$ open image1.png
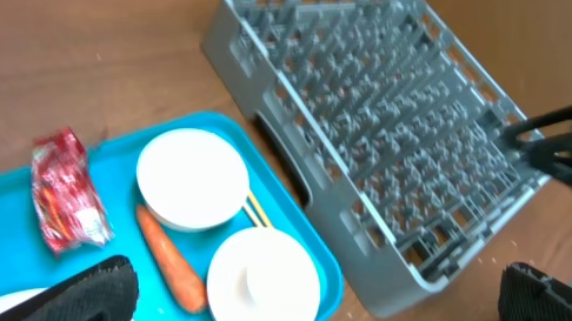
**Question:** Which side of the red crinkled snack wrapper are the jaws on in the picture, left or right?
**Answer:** Right.

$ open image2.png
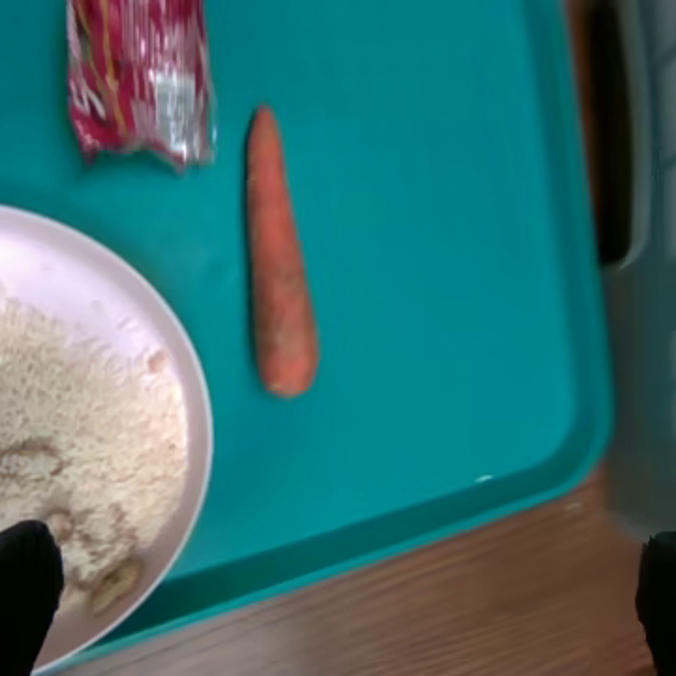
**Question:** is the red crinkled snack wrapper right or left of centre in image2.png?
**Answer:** Left.

